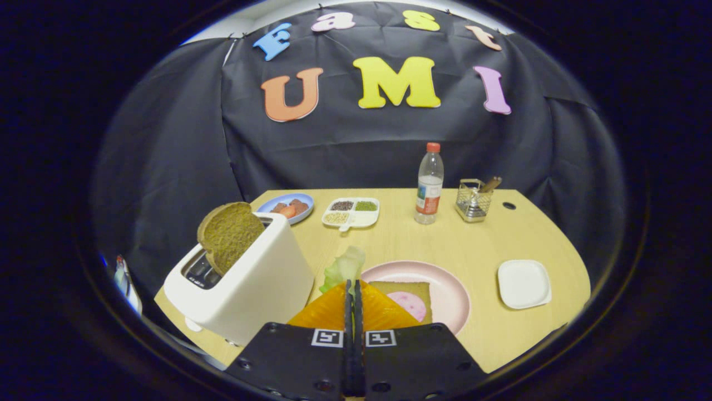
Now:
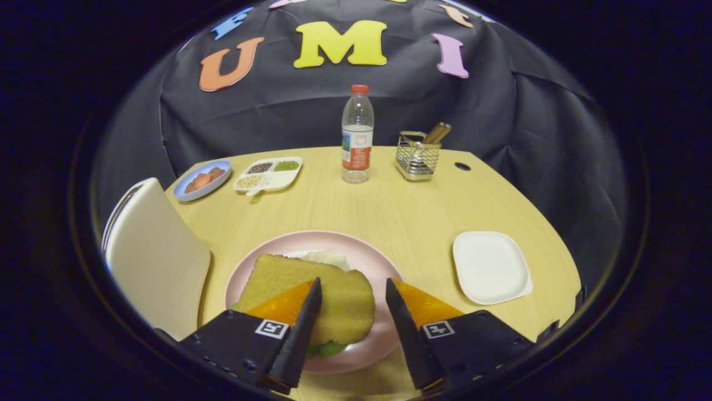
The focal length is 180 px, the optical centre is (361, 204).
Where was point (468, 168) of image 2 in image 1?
[514, 207]
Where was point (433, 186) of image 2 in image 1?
[485, 226]
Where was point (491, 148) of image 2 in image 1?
[535, 181]
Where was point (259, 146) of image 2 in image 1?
[331, 181]
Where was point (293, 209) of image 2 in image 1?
[381, 243]
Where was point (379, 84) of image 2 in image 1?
[435, 127]
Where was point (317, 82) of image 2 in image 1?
[381, 124]
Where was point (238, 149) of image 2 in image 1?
[309, 181]
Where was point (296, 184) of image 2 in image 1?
[377, 222]
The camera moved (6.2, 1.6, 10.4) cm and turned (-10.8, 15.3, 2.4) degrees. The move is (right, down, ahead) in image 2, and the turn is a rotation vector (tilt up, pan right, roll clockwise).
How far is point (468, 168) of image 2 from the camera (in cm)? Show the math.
Same point in image 1: (514, 207)
Lens distortion: too large to triangulate
Estimated depth: about 50.3 cm
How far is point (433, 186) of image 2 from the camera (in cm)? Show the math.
Same point in image 1: (485, 226)
Lens distortion: too large to triangulate
Estimated depth: about 39.5 cm
